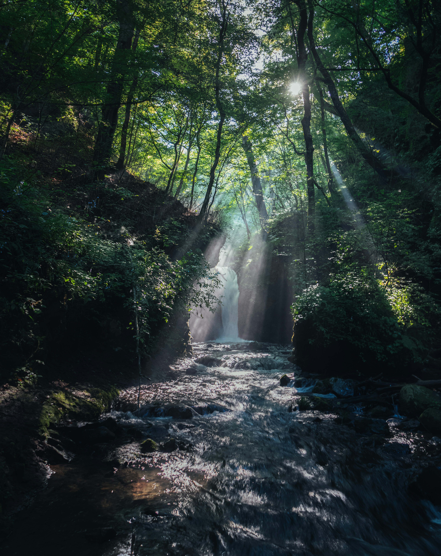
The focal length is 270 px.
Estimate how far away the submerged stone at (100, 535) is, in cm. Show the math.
Edges: (85, 537), (116, 533)
Actual size ≈ 29.4 cm
Size in the image = sqrt((116 - 85)^2 + (537 - 533)^2) = 31 px
Distance = focal length * actual size / size in the image = 270 * 29.4 / 31 = 256.1 cm
